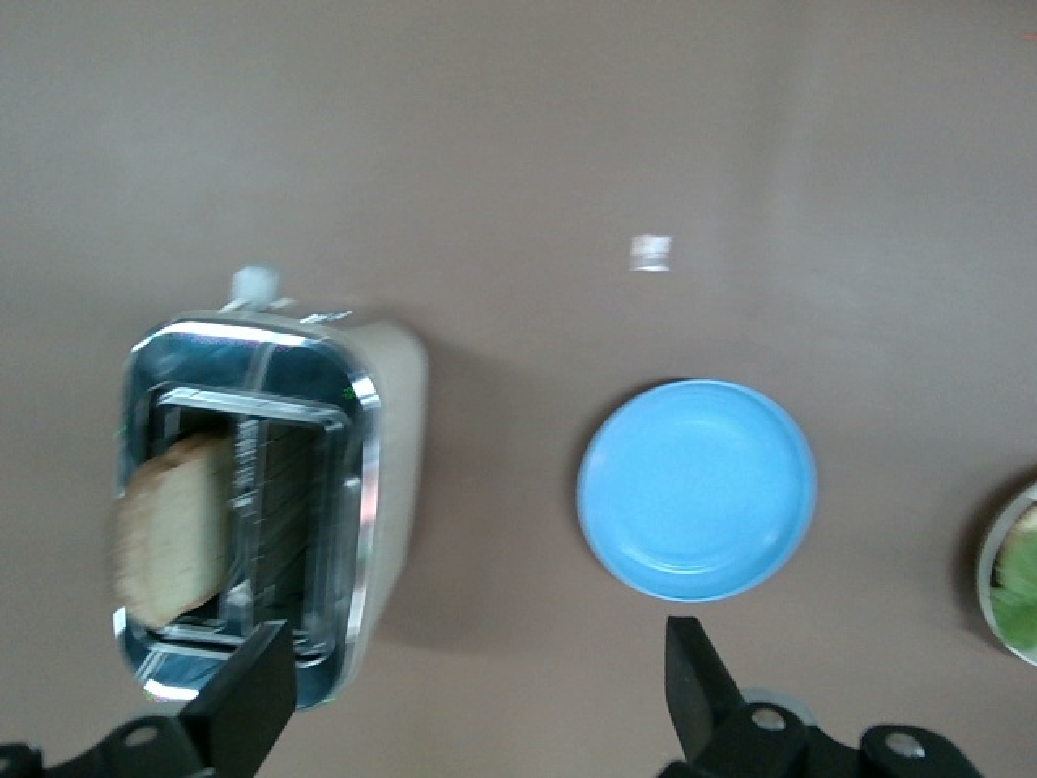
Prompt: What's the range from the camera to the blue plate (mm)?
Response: Depth: 552 mm.

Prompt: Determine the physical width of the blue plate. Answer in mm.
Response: About 205 mm, judging by the image.

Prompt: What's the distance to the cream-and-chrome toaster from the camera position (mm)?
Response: 356 mm or so.

